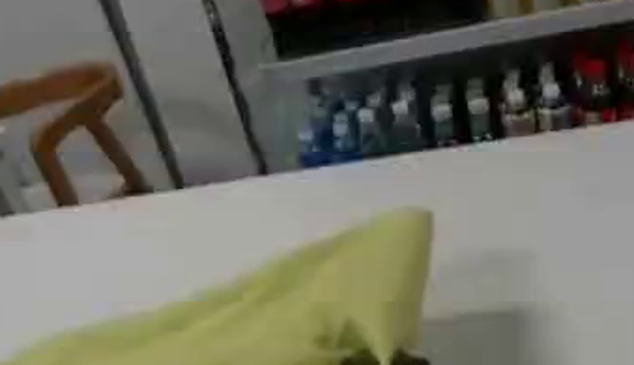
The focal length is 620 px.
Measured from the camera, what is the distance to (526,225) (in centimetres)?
36.2

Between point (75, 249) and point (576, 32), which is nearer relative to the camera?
point (75, 249)

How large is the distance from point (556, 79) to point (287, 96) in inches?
36.78

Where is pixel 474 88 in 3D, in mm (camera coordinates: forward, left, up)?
(1327, -339, 199)

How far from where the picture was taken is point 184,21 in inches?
75.77

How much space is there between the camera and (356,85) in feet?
4.853

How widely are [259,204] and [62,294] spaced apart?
0.514 feet

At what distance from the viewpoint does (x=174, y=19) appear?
6.332 feet

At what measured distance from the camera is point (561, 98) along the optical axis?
3.846ft

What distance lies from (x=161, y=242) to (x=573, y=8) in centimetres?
88.3

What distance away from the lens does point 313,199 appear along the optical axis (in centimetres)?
47.9

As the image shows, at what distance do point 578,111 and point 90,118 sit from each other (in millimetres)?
1079

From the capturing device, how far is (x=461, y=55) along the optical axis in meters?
1.394

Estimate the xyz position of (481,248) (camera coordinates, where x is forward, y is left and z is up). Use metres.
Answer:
(0.354, -0.097, -0.038)

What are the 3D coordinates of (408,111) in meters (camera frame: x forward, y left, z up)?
(1.263, -0.188, 0.142)

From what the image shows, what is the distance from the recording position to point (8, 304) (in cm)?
46.3

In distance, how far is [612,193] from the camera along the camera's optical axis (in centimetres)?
36.7

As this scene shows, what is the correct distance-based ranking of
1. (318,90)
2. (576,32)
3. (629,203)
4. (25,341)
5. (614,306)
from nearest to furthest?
(614,306) → (629,203) → (25,341) → (576,32) → (318,90)

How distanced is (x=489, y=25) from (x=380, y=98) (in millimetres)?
303

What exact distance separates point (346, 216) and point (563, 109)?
86.1 cm

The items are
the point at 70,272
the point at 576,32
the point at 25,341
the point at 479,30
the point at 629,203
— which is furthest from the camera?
the point at 576,32

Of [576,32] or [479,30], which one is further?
[576,32]
